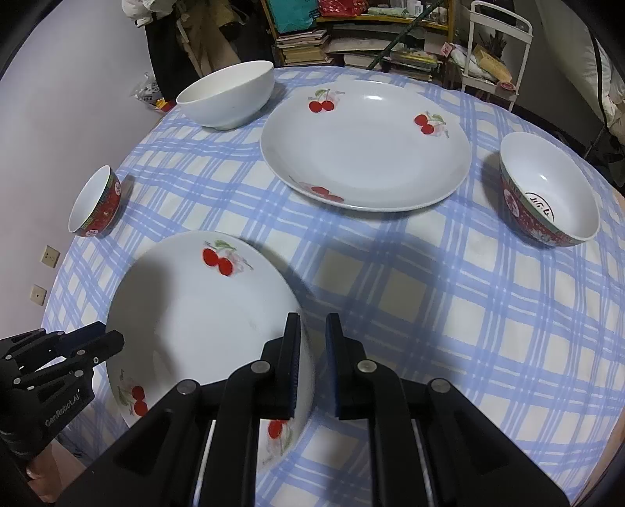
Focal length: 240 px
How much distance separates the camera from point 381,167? 19.7 cm
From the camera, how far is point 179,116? 33.6 cm
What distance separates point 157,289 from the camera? 16.8 cm
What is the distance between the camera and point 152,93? 70.1 cm
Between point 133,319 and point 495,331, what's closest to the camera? point 495,331
